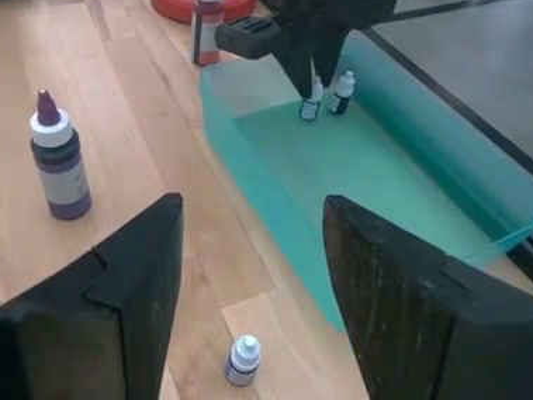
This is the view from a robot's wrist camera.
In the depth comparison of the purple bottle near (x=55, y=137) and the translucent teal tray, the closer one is the purple bottle.
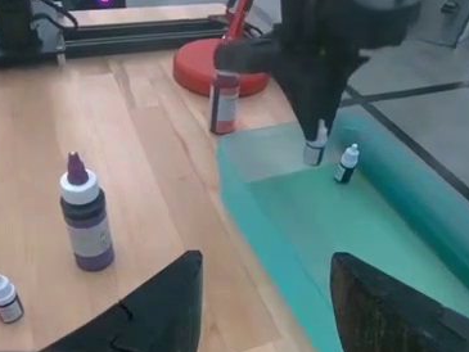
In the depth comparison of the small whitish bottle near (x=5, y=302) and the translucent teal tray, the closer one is the small whitish bottle.
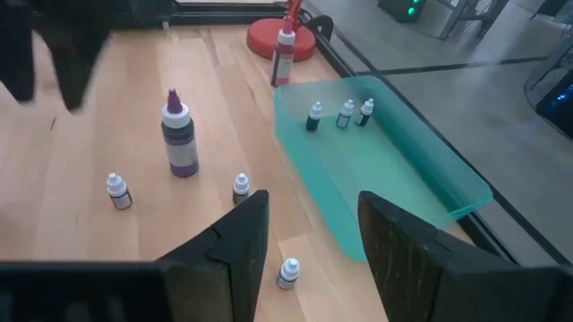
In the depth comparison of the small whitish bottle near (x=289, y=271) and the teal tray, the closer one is the small whitish bottle.
